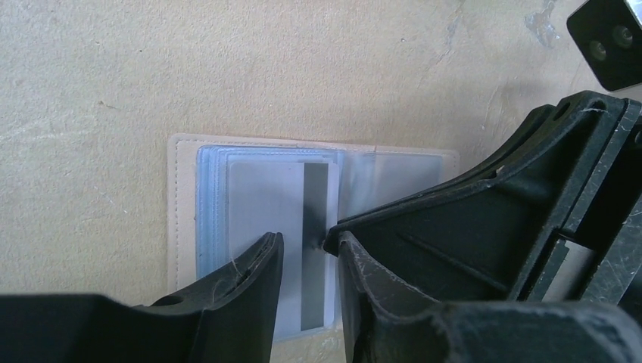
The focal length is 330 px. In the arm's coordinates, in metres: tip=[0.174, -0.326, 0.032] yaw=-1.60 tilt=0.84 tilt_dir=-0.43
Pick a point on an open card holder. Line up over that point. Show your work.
Open card holder: pixel (182, 219)
Spot straight below the gripper: (292, 229)
Offset right in the image: about -0.052 m
Offset up in the image: about 0.008 m
Image right, in the arm's axes = (cos(yaw), sin(yaw)) = (cos(-1.60), sin(-1.60)) = (-0.029, -1.000)
Image up, in the arm's axes = (-sin(yaw), cos(yaw)) = (1.000, -0.029)
Move = offset right * image right + offset up * image up = -0.052 * (-0.029, -1.000) + 0.008 * (1.000, -0.029) = (0.010, 0.052) m
Target = tip + move = (0.174, -0.326) + (0.010, 0.052) = (0.184, -0.274) m
Distance to move = sqrt(0.010^2 + 0.052^2) = 0.053 m
Lined up already (within 0.02 m)? 0.053 >= 0.02, so no
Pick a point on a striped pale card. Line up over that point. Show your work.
Striped pale card: pixel (265, 212)
Spot straight below the gripper: (292, 229)
Offset right in the image: about -0.014 m
Offset up in the image: about 0.011 m
Image right, in the arm's axes = (cos(yaw), sin(yaw)) = (cos(-1.60), sin(-1.60)) = (-0.029, -1.000)
Image up, in the arm's axes = (-sin(yaw), cos(yaw)) = (1.000, -0.029)
Move = offset right * image right + offset up * image up = -0.014 * (-0.029, -1.000) + 0.011 * (1.000, -0.029) = (0.011, 0.014) m
Target = tip + move = (0.174, -0.326) + (0.011, 0.014) = (0.185, -0.312) m
Distance to move = sqrt(0.011^2 + 0.014^2) = 0.018 m
Lined up already (within 0.02 m)? 0.018 < 0.02, so yes
